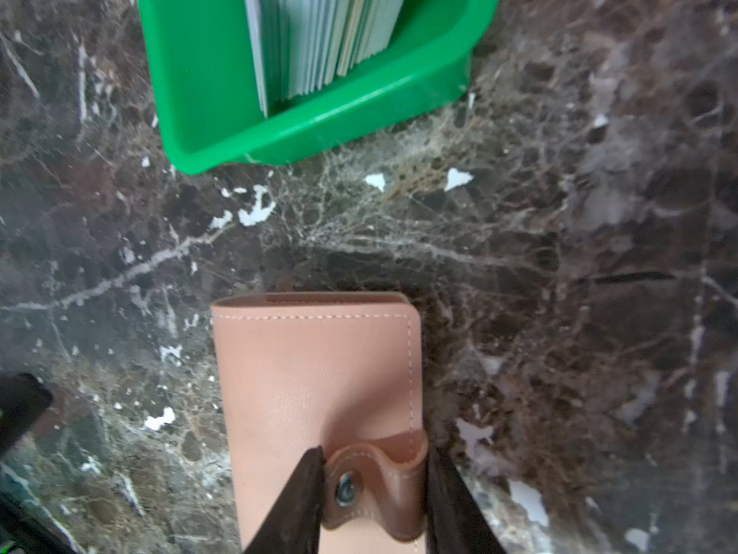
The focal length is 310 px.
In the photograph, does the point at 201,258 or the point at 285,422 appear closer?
the point at 285,422

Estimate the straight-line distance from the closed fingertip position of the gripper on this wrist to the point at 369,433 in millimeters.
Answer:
9

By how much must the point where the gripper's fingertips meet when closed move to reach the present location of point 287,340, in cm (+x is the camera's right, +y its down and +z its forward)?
(-2.5, -3.5, 0.2)

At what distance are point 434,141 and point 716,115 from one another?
6.7 centimetres

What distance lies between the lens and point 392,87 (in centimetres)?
6.6

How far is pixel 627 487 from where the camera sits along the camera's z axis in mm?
86

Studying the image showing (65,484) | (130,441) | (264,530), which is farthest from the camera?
(65,484)

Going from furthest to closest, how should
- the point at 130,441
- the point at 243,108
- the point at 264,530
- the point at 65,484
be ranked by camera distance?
the point at 65,484
the point at 130,441
the point at 243,108
the point at 264,530

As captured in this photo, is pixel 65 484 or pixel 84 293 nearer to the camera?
pixel 84 293

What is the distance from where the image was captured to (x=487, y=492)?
4.05 inches

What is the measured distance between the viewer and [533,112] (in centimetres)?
9.0

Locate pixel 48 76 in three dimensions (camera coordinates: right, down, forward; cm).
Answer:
(-19.9, -11.6, 19.9)

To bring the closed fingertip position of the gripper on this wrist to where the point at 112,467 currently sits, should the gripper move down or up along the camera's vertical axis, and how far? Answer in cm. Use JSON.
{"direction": "down", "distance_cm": 6.9}

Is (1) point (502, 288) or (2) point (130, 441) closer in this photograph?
(1) point (502, 288)

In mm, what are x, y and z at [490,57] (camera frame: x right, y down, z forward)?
(36, -61, 93)

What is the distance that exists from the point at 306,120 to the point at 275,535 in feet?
0.274

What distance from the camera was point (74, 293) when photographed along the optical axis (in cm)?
21.1

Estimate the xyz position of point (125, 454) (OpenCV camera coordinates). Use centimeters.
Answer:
(-16.1, 11.0, 20.2)

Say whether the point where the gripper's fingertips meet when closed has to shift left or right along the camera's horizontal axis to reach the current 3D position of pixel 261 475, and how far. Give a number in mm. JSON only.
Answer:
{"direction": "left", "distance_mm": 35}

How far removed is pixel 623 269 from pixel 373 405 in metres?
0.078

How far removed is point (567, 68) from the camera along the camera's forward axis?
0.281ft

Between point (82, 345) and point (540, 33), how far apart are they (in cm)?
29.4

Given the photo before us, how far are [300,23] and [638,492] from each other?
5.99 inches

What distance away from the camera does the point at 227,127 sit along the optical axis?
10.7 cm

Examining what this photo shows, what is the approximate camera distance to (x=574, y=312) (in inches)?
3.50

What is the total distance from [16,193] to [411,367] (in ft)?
1.040

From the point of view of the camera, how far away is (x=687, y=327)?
79mm
